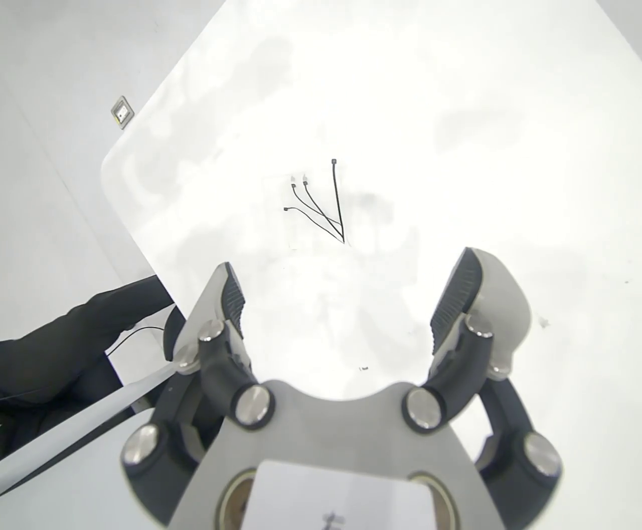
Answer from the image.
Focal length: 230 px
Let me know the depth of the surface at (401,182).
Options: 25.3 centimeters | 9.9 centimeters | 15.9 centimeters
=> 25.3 centimeters
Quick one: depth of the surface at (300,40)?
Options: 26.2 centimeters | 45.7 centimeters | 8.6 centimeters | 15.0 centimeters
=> 26.2 centimeters
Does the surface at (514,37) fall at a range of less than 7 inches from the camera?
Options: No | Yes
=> No
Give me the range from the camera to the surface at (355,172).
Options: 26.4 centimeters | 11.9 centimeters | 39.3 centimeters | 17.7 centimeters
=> 26.4 centimeters
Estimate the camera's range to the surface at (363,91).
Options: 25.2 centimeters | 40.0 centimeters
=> 25.2 centimeters
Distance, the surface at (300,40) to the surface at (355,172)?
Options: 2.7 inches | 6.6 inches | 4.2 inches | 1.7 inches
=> 6.6 inches
